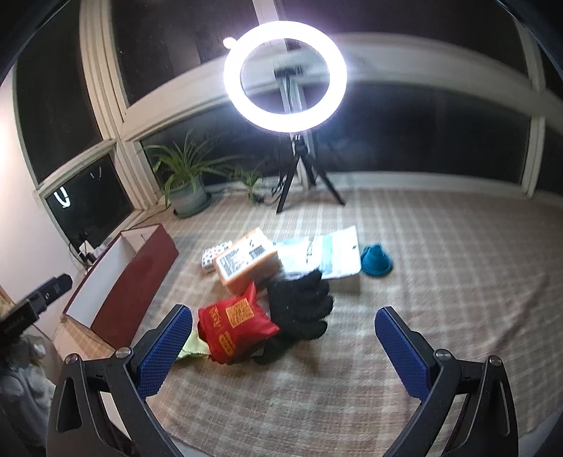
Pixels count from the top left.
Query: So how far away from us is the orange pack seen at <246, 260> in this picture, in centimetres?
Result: Approx. 36.5 centimetres.
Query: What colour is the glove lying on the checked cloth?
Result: The glove is black.
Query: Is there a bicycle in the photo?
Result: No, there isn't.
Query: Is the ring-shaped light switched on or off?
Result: The ring light is switched on.
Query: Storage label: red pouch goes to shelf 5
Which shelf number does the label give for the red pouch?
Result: Shelf 5
